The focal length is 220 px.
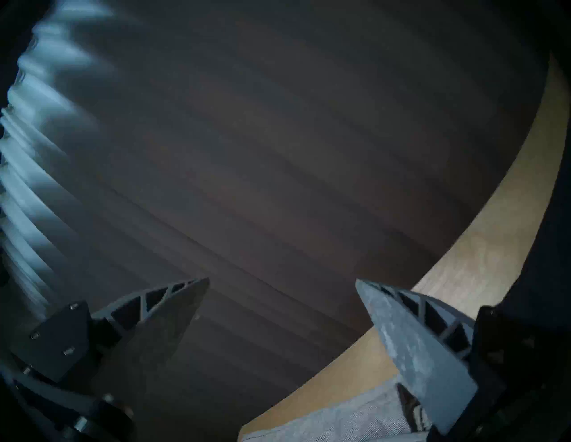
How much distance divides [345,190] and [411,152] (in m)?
0.246

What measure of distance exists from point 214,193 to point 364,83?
62.2cm

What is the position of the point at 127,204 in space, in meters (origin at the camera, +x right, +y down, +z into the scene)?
(-0.647, -0.064, 0.845)

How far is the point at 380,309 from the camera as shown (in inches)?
3.43

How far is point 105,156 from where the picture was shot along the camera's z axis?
0.790 m

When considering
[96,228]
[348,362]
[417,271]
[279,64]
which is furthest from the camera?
[96,228]

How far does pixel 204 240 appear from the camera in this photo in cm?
85.9

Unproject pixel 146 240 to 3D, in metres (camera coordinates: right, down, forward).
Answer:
(-0.583, 0.091, 0.889)

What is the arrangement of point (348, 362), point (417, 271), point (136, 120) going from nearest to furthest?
point (348, 362) < point (136, 120) < point (417, 271)

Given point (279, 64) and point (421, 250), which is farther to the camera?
point (421, 250)

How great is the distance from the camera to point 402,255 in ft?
2.616

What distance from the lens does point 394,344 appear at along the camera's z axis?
77 mm

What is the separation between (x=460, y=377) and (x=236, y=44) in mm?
849

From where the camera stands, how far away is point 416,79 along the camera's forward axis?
0.590 meters

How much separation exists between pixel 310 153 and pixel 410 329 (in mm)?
696

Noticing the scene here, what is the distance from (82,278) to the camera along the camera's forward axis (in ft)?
3.323

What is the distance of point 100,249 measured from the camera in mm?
932

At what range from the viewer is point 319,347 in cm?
98.3

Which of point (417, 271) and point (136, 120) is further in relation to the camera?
point (417, 271)

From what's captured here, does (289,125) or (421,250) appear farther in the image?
(421,250)

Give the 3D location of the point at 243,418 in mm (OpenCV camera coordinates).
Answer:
(-262, 1345, 1264)

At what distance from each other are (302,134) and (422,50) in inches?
18.45

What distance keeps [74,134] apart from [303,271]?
45.48 inches
